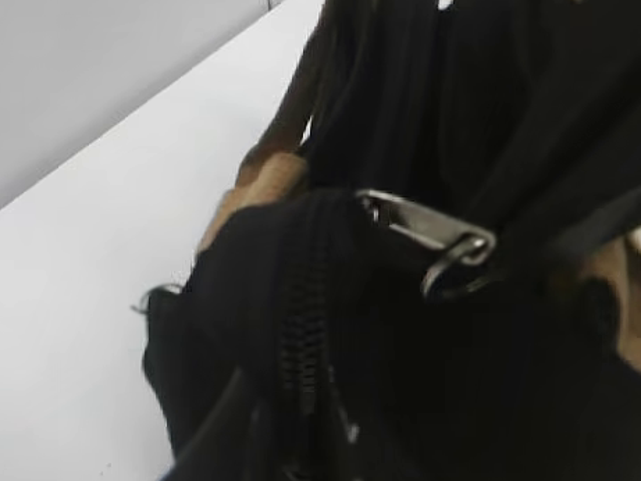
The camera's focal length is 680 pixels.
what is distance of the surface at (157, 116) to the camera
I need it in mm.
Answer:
445 millimeters
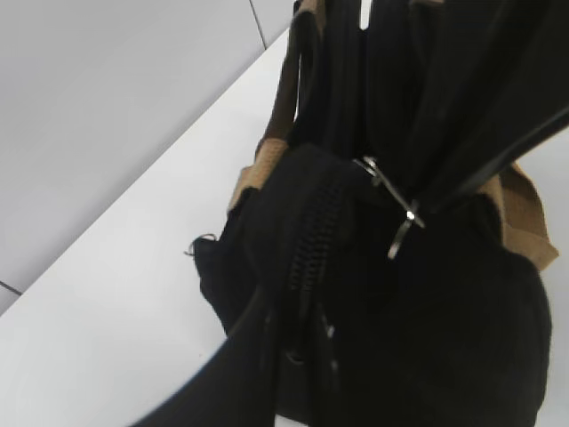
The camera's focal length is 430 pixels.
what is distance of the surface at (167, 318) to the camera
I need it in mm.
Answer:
348 millimeters
